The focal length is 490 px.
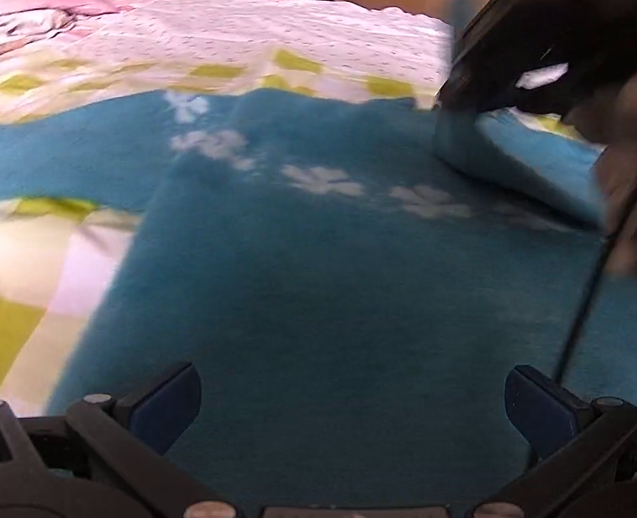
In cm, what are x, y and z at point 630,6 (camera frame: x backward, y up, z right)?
(-12.9, 8.8, 10.6)

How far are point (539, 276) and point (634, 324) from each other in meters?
0.063

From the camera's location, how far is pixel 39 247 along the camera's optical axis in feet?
0.810

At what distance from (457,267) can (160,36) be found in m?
0.661

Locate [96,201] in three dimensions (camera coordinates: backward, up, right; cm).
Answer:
(-27.3, 3.4, -13.3)

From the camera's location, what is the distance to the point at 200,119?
363 millimetres

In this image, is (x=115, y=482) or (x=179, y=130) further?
(x=179, y=130)

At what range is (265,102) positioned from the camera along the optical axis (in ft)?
1.265

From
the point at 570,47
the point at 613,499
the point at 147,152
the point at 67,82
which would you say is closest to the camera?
the point at 613,499

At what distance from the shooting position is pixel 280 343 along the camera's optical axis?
20.2 cm

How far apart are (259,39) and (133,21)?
275 mm

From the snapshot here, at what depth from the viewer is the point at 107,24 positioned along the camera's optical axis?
2.500 feet

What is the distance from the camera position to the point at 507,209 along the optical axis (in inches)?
12.19

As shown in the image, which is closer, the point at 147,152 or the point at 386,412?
the point at 386,412

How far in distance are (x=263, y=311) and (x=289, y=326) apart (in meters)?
0.013

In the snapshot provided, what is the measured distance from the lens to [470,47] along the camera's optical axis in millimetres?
199

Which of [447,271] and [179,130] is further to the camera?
[179,130]

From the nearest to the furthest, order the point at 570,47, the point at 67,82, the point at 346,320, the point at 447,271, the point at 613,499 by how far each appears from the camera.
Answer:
the point at 613,499 → the point at 570,47 → the point at 346,320 → the point at 447,271 → the point at 67,82

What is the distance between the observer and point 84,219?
0.861 ft

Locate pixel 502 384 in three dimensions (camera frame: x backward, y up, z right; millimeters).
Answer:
(-196, -54, 78)

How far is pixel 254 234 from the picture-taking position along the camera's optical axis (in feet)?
0.827

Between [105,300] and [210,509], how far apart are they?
0.525 ft

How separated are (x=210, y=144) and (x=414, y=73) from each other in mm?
409
